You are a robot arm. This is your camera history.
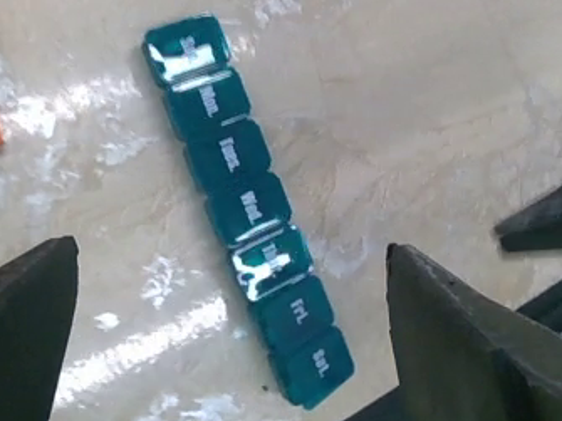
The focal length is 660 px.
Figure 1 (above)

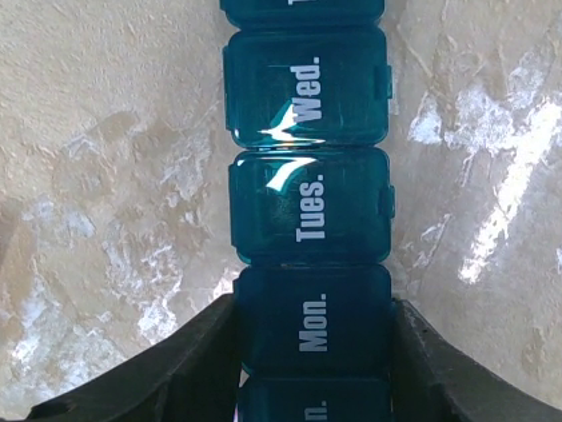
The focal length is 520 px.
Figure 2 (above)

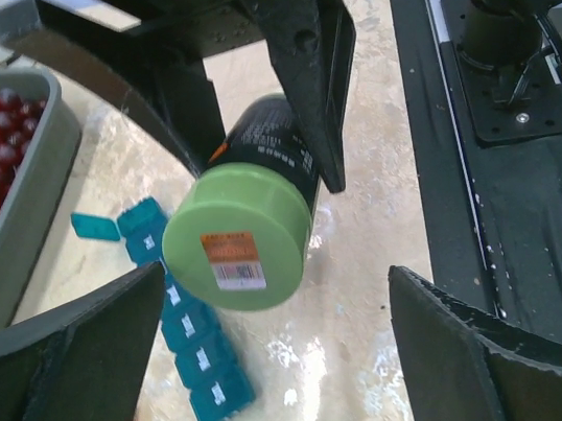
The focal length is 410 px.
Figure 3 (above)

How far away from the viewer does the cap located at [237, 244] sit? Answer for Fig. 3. Approx. 0.136 m
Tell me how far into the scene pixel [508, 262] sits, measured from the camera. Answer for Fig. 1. Approx. 0.420 m
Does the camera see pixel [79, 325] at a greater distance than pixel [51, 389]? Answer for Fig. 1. Yep
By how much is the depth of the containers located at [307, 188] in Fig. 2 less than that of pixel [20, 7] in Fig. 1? 0.180 m
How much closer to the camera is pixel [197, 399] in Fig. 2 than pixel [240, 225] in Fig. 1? 0.224 m
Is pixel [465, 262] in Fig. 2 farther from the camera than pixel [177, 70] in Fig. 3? Nope
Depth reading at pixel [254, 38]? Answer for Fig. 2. Approx. 0.129 m
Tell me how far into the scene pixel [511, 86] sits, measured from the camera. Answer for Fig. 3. Approx. 0.333 m
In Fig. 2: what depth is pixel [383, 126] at Approx. 0.125 m
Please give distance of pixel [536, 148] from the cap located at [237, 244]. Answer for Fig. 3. Approx. 0.287 m
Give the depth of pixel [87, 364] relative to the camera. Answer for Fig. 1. Approx. 0.320 m
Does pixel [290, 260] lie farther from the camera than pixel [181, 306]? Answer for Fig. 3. Nope
